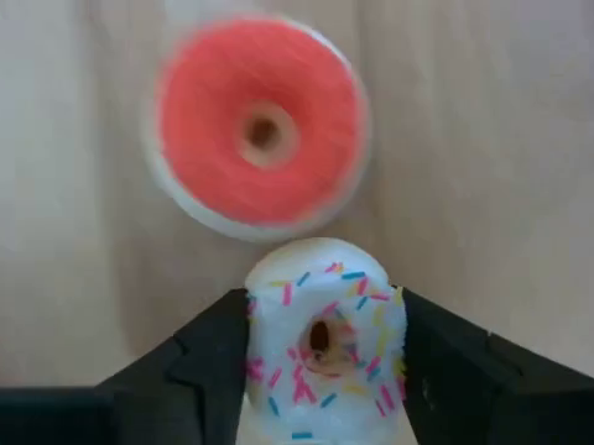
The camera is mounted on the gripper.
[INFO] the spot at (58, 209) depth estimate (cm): 9.8
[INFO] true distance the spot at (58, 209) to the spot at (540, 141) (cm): 12.9
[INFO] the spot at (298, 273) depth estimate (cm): 9.0
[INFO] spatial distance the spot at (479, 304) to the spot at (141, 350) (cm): 9.5
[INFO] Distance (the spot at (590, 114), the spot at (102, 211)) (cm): 13.3
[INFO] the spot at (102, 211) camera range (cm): 10.0
